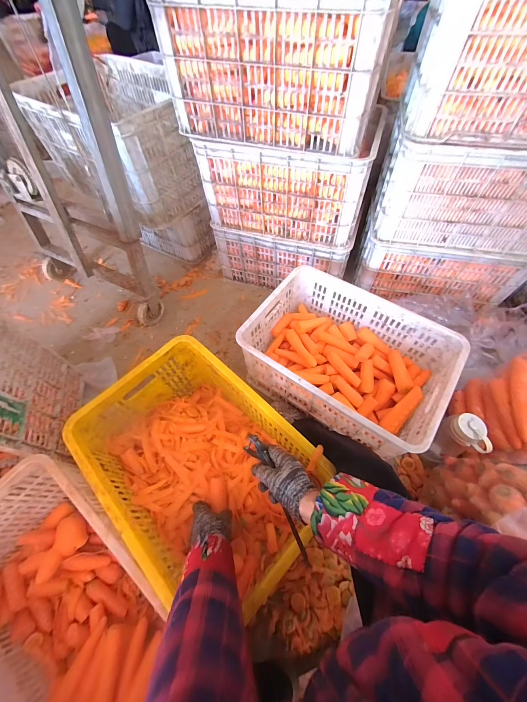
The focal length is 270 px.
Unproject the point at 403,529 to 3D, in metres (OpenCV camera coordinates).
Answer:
(0.165, 0.209, 0.316)

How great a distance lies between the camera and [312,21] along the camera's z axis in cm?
51.1

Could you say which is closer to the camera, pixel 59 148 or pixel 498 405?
pixel 498 405

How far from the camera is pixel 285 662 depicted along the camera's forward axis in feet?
1.96

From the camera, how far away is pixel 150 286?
3.238 feet

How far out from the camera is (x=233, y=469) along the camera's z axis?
653mm

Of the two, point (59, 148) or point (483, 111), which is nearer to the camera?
point (483, 111)

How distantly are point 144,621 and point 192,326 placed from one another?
853 mm

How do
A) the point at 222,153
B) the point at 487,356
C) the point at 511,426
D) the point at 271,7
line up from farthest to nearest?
1. the point at 487,356
2. the point at 222,153
3. the point at 511,426
4. the point at 271,7

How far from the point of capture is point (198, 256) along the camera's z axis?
1269 mm

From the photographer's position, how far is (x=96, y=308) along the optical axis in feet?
3.84

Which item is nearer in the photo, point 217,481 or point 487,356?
point 217,481

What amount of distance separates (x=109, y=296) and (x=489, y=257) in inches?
56.53

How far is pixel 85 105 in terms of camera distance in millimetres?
607

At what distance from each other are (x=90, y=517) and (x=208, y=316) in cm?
77.7

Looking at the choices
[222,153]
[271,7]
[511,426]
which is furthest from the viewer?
[222,153]

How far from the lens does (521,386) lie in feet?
2.12

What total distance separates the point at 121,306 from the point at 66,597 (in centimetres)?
94.2

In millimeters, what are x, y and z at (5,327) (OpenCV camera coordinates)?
(-647, -60, 677)

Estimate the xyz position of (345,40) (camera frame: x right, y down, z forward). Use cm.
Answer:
(15.8, -59.5, 51.5)

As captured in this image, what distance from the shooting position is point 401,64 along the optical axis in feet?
3.59

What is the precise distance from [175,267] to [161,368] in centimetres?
71.7

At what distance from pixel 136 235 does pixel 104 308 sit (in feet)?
1.54
